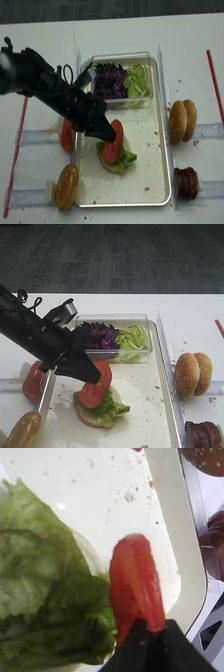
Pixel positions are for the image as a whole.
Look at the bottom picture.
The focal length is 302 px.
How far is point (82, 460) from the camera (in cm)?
18.6
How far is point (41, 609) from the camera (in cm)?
14.2
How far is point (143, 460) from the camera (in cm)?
23.1
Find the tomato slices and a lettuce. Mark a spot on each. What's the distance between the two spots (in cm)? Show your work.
Tomato slices: at (135, 585), depth ≈ 11.3 cm
Lettuce: at (29, 583), depth ≈ 13.5 cm
Offset across the image ≈ 4.8 cm
Depth offset = 13.5 − 11.3 = 2.2 cm
Total distance = √(offset across the image² + depth offset²) = √(4.8² + 2.2²) = 5.3 cm
